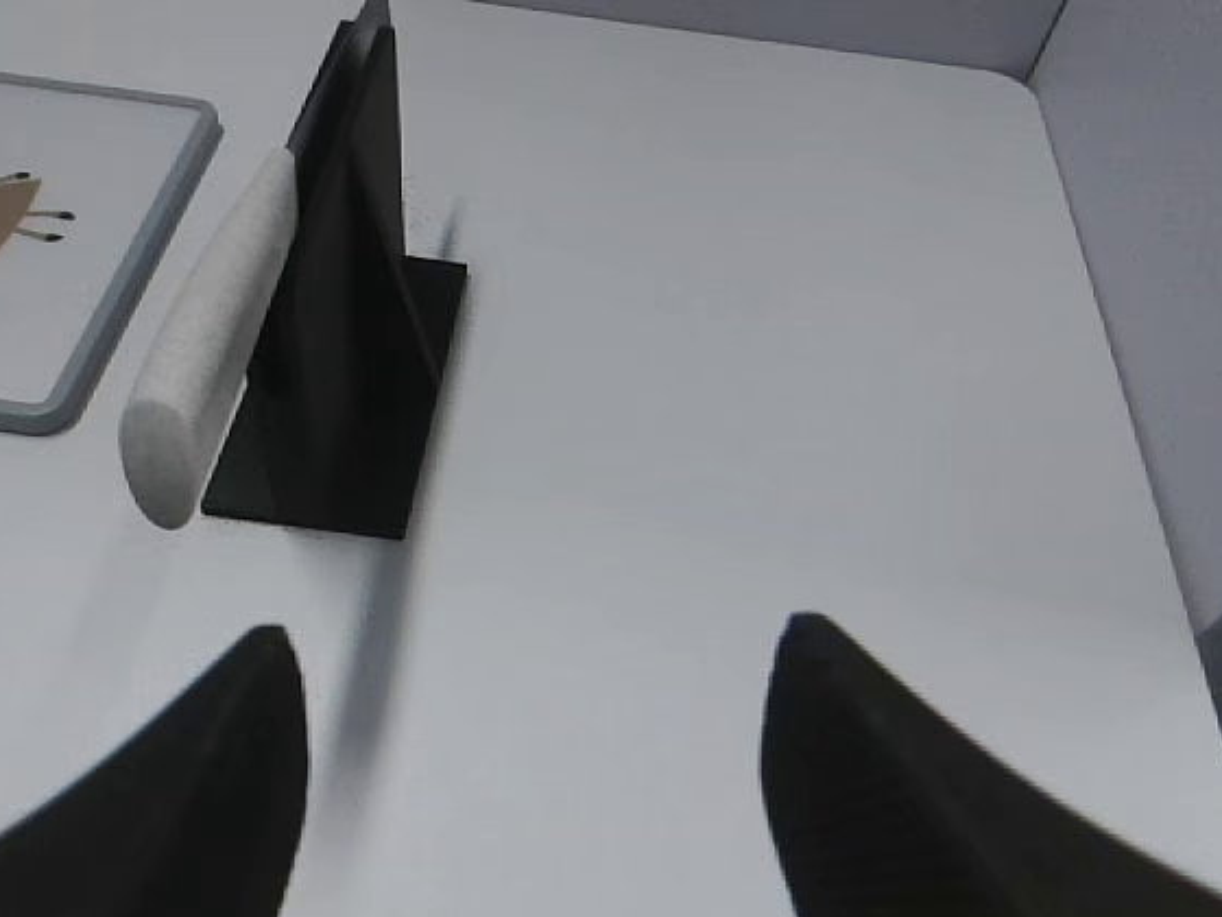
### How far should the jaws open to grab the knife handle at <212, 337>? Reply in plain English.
24mm or so.

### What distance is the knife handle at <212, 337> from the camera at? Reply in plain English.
Roughly 269mm from the viewpoint.

